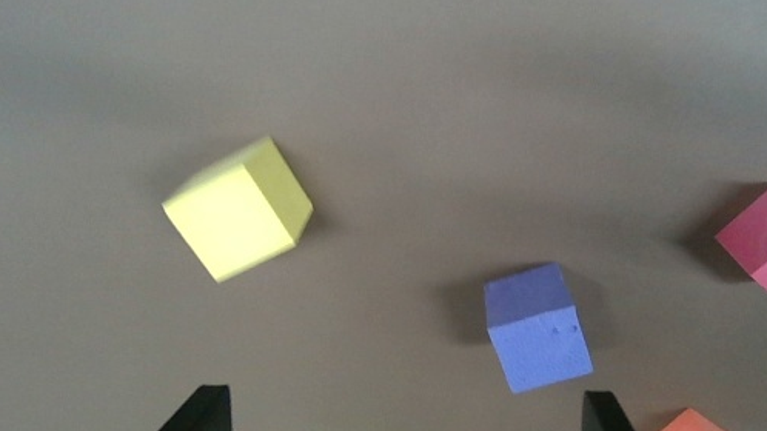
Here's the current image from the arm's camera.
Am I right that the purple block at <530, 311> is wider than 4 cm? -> yes
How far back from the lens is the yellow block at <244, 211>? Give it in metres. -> Around 0.377 m.
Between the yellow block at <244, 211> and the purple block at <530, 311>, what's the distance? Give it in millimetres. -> ~202 mm
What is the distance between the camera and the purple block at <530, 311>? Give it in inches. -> Around 16.2 in.
